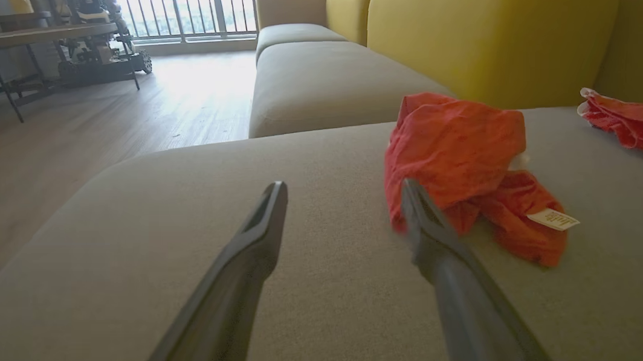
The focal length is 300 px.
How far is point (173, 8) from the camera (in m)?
3.37
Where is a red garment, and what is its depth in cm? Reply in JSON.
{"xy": [455, 137], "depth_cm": 25.7}
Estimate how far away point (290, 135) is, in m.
0.49
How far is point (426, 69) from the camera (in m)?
1.03
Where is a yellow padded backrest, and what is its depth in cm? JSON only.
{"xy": [496, 23], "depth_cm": 71.0}
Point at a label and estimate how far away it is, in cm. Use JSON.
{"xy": [550, 218], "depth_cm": 25.5}
